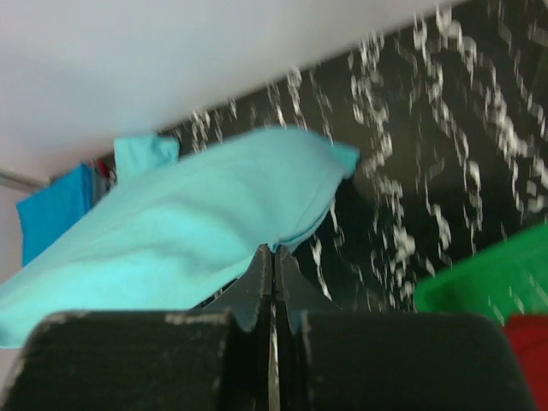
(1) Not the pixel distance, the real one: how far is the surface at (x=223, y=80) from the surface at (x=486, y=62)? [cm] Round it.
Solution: around 43 centimetres
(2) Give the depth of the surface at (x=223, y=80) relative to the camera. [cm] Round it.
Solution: around 63 centimetres
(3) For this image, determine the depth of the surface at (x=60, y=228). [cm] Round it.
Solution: around 71 centimetres
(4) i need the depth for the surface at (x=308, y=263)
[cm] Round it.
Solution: around 51 centimetres
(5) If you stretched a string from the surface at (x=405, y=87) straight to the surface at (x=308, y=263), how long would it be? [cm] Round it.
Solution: around 31 centimetres
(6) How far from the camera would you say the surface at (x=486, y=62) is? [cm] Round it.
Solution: around 47 centimetres
